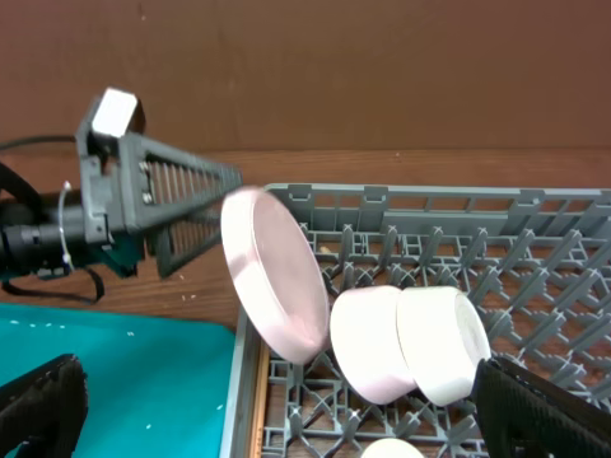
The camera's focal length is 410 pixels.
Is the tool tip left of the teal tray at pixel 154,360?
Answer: No.
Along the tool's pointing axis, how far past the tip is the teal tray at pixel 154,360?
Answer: 31.1 centimeters.
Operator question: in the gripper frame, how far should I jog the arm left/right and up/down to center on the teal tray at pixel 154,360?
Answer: 15.3 centimeters to the left and 28.0 centimeters down.
